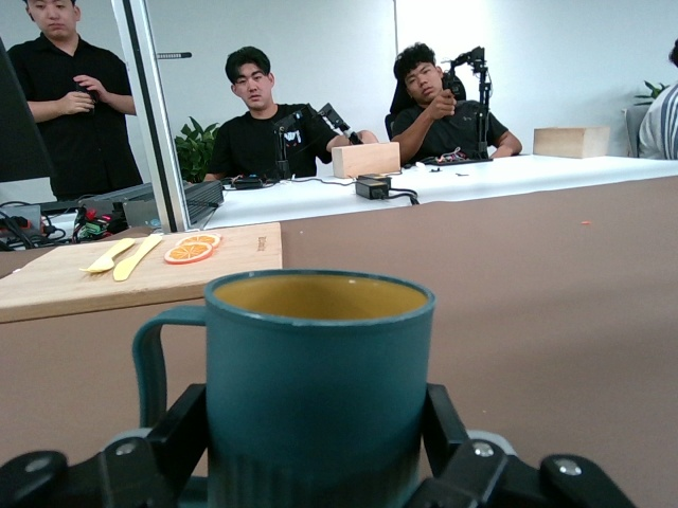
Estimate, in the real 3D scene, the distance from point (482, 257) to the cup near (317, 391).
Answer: 15.6 inches
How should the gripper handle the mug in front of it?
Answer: Grip it firmly around the sides and keep it upright so that anything inside doesn't spill.
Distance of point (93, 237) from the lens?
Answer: 29.2 inches
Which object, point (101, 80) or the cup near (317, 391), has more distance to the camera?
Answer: point (101, 80)
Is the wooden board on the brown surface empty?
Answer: No, it has things on it.
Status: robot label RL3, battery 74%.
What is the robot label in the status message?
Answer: RL3
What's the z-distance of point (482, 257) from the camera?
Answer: 18.1 inches
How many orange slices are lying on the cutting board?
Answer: There are two orange slices on the cutting board.
